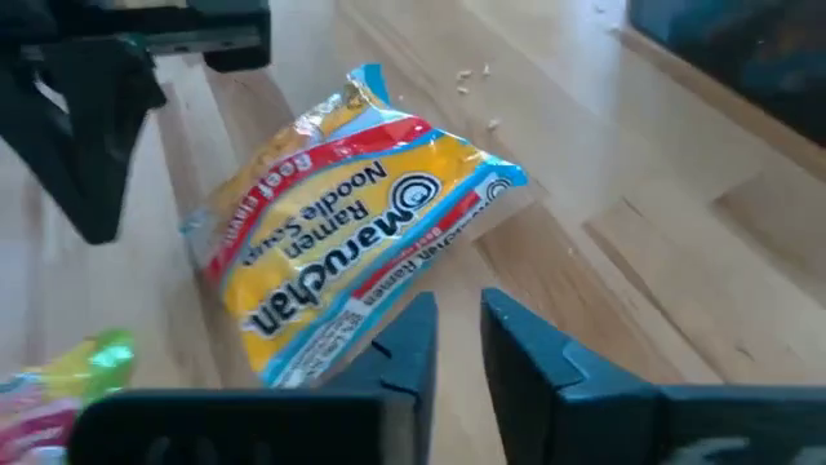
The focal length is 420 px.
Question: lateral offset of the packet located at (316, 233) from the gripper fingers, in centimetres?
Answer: 5.3 centimetres to the left

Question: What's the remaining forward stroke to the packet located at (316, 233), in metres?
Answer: about 0.063 metres

